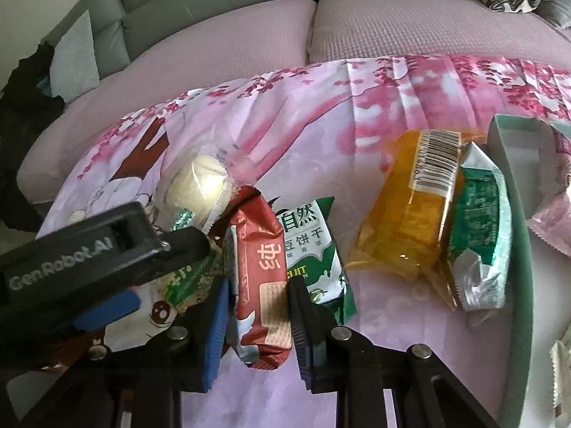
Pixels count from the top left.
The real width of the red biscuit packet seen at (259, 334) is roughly 24 millimetres.
